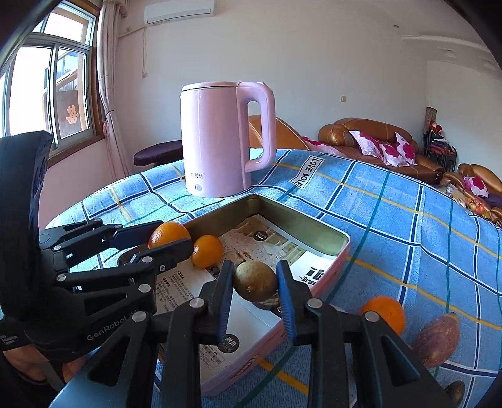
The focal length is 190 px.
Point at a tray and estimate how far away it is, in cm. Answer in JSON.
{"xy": [313, 224], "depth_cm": 21.4}
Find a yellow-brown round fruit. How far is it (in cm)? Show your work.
Location: (255, 279)
Opposite edges: (233, 281), (277, 281)
Size in the image = 277 - 233 = 44 px
True size: about 2.5 cm
Distance from the camera = focal length * true size / size in the image = 190 * 2.5 / 44 = 10.8 cm
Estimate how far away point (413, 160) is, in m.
2.020
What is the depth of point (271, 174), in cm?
41.0
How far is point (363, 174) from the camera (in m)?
0.330
